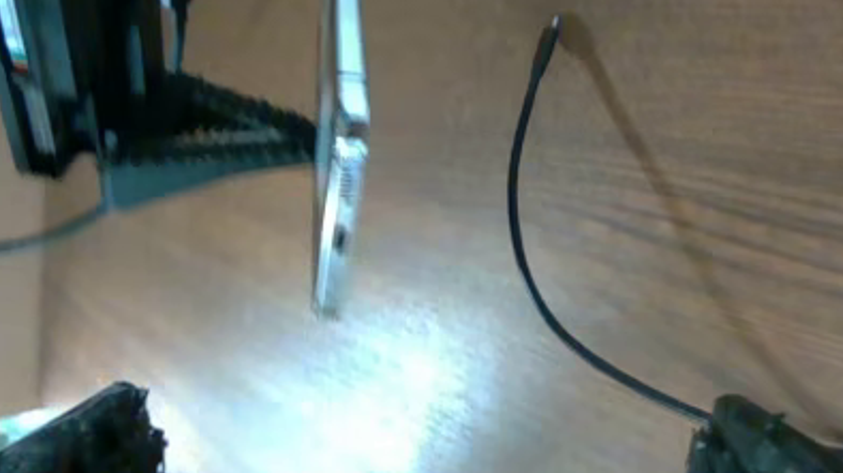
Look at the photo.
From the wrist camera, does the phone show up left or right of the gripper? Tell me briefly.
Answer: left
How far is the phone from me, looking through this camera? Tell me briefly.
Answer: I'd say 153 mm.
